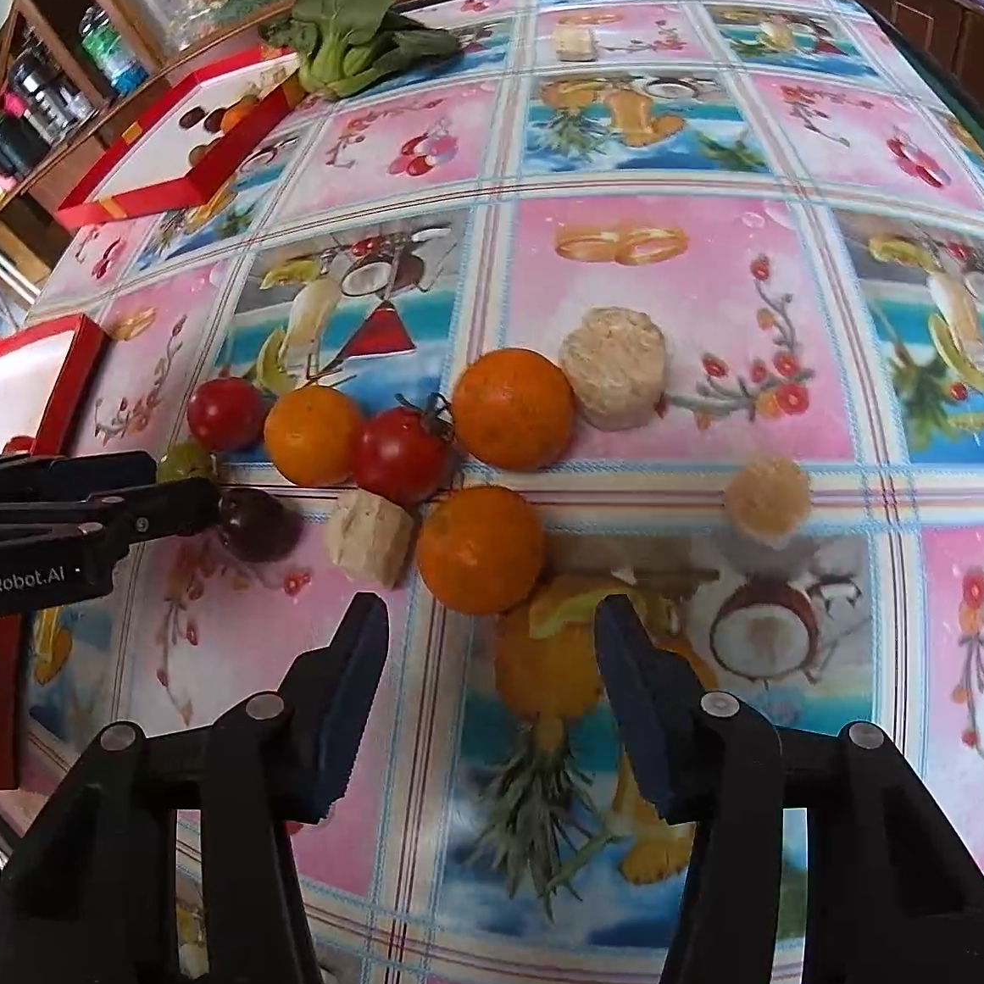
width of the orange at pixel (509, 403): 3.5 cm
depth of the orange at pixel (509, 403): 14.1 cm
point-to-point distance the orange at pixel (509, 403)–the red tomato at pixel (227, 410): 10.9 cm
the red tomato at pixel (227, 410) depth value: 17.6 cm
